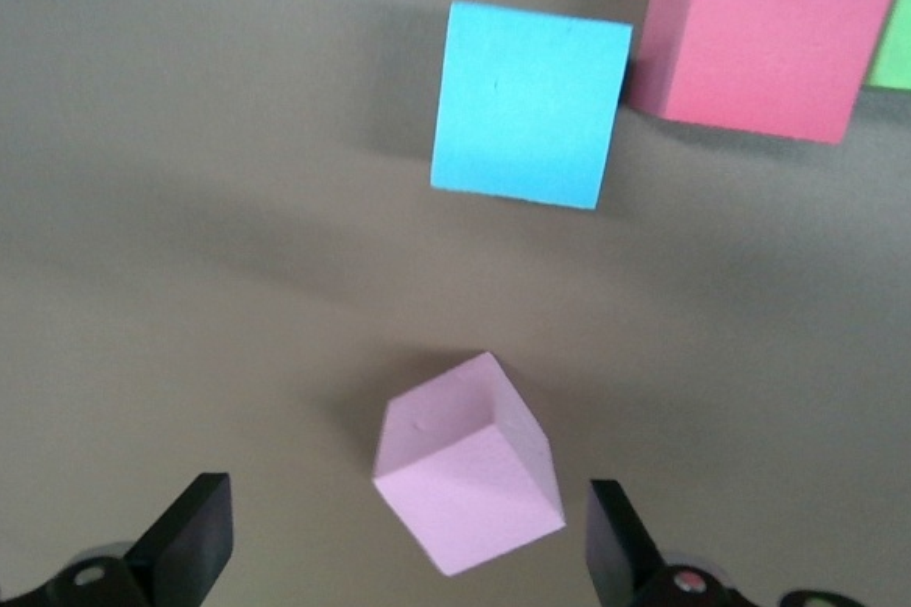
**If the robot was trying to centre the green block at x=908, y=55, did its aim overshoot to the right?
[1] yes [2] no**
[2]

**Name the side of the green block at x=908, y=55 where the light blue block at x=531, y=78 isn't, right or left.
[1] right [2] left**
[1]

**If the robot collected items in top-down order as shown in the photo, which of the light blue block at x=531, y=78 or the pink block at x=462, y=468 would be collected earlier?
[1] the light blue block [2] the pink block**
[1]

